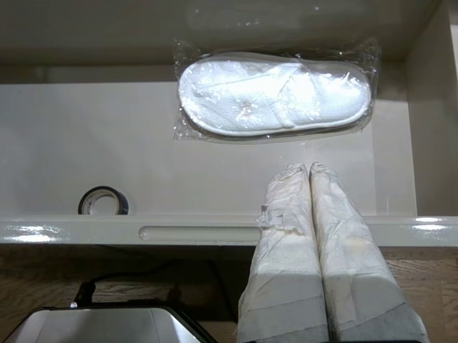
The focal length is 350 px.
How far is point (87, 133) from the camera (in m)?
0.52
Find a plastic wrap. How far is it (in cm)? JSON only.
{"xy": [261, 95], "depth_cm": 49.7}
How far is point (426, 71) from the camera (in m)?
0.46
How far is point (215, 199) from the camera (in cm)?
49.8
